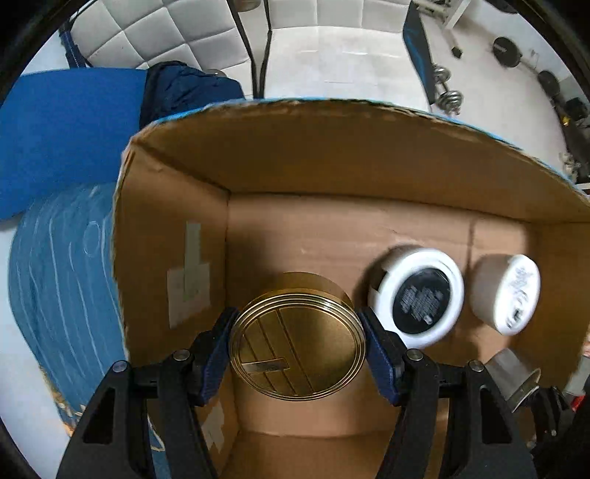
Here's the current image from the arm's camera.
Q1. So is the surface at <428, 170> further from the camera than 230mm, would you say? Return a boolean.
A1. False

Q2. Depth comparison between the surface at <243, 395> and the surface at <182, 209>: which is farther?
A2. The surface at <243, 395> is further.

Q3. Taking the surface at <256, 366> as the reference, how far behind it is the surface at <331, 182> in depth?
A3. Roughly 33mm farther from the camera.

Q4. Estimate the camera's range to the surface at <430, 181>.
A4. 108mm from the camera.

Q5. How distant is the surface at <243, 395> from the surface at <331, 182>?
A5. Approximately 199mm.

